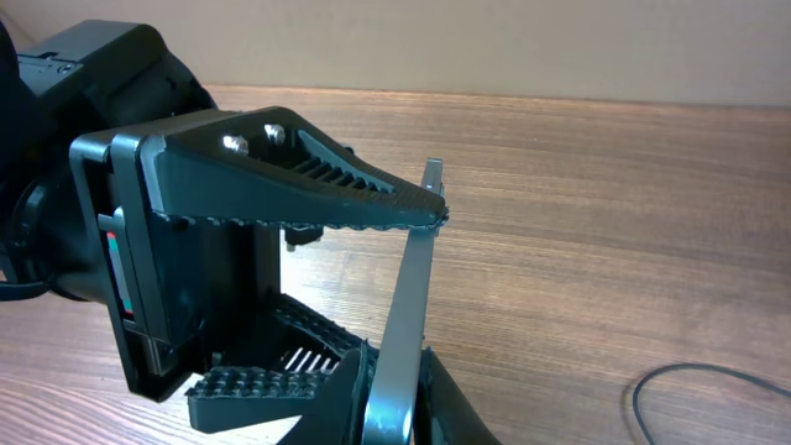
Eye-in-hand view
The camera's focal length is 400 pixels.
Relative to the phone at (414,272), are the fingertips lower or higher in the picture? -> lower
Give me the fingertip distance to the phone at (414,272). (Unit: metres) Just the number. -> 0.024
